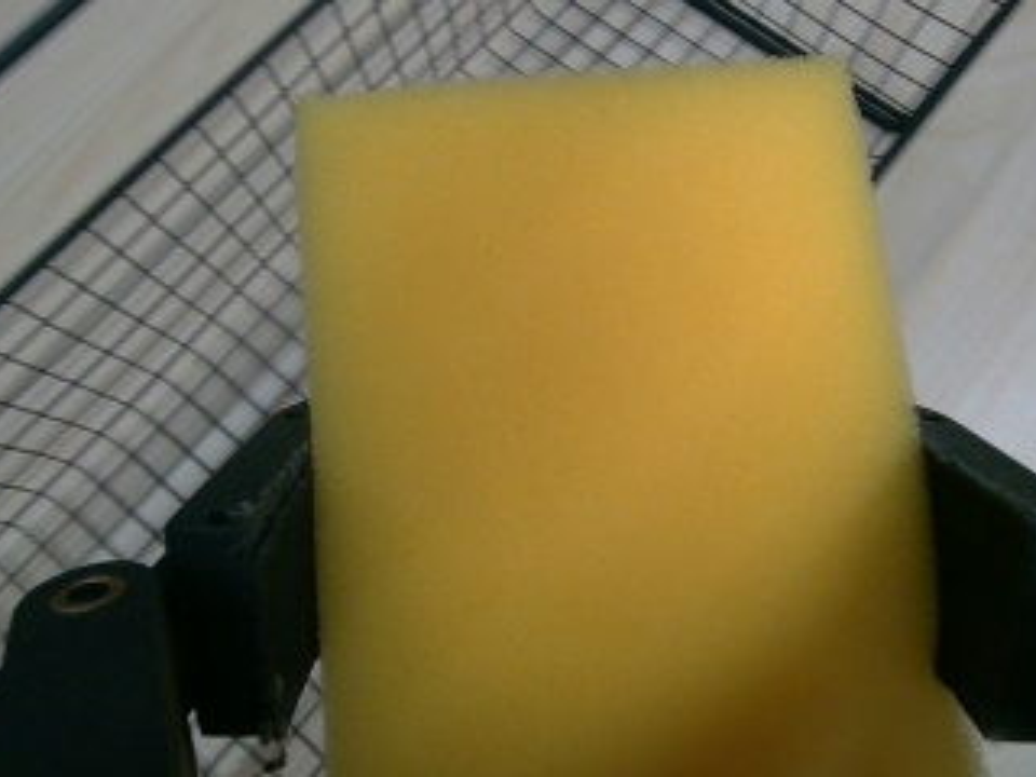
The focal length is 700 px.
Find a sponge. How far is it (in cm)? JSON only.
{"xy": [600, 425], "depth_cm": 7.6}
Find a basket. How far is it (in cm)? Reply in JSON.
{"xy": [63, 341], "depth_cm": 24.4}
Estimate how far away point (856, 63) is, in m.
0.265
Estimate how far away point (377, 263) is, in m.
0.078
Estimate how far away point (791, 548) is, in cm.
7.6
